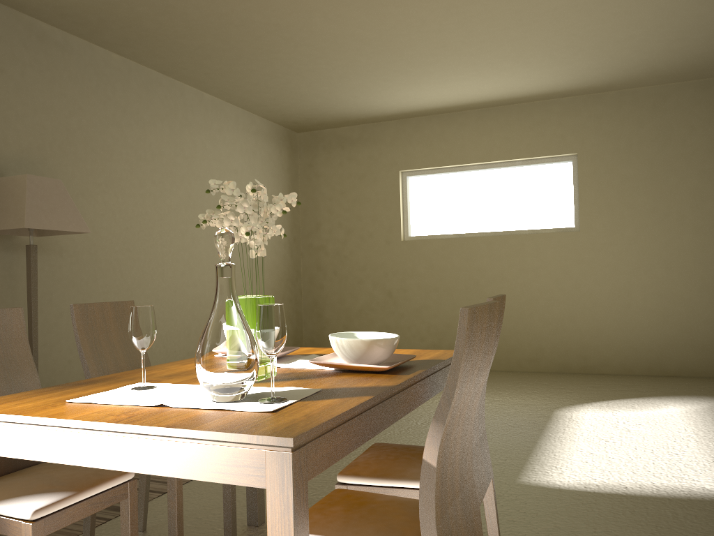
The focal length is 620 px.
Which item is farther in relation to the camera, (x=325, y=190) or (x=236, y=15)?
(x=325, y=190)

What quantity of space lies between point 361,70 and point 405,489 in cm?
452

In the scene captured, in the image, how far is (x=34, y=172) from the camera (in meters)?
4.34

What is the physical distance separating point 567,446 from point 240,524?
215 centimetres

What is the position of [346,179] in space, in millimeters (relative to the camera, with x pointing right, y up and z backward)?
(-135, 1103, -7730)

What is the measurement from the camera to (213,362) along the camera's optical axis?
146 centimetres

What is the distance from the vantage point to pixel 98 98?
4.91 meters

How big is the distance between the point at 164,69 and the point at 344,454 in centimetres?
495

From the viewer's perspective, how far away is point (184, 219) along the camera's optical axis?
5834mm

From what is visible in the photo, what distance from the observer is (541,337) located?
6804 mm

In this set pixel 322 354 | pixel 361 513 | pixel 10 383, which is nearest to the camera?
pixel 361 513

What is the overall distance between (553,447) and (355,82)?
3.82 meters

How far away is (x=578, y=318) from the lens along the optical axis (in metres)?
6.66

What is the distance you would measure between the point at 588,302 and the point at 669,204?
50.1 inches

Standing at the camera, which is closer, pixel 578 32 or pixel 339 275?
pixel 578 32

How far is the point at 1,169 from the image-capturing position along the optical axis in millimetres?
4101

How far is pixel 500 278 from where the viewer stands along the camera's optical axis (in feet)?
22.9

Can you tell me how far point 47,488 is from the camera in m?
1.85

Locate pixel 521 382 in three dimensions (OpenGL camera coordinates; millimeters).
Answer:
(1668, -1153, -6254)

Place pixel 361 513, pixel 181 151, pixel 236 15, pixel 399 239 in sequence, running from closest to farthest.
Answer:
pixel 361 513
pixel 236 15
pixel 181 151
pixel 399 239

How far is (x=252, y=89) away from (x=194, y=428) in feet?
17.6

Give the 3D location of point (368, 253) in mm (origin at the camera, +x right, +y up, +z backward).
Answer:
(142, 176, -7606)

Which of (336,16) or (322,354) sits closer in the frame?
(322,354)
